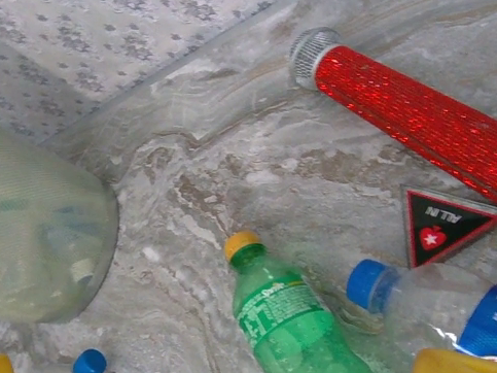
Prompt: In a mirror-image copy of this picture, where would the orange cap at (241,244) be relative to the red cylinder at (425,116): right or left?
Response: right

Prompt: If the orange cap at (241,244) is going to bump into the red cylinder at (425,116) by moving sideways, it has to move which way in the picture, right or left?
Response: right

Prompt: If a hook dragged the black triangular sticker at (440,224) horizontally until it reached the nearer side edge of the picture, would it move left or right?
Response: right

